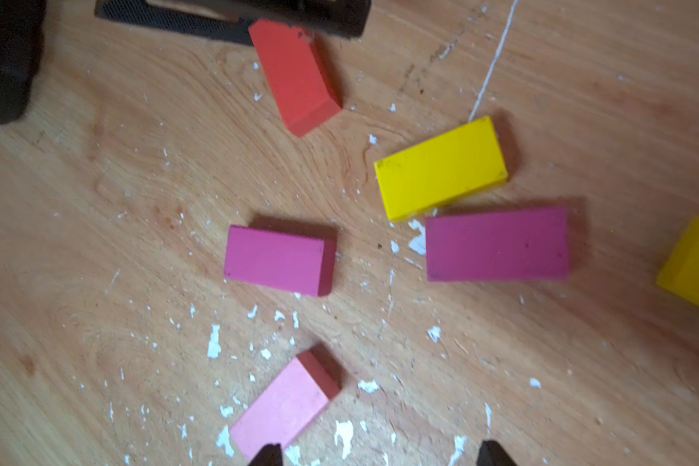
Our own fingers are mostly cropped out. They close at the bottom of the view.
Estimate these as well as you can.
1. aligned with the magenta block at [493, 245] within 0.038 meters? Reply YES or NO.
NO
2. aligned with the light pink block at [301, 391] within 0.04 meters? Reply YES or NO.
NO
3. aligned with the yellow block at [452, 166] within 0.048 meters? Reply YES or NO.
NO
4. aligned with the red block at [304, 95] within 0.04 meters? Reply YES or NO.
NO
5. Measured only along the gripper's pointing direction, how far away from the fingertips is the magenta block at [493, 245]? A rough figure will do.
Looks like 0.08 meters.
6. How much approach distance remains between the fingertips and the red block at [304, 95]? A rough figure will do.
Approximately 0.14 meters.
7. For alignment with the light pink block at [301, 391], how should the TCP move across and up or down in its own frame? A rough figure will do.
Move the gripper 0.04 meters to the left and 0.05 meters down.
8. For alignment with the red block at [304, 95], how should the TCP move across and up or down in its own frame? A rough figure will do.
To line the gripper up with the red block at [304, 95] in its own frame, it should move 0.04 meters to the left and 0.08 meters up.
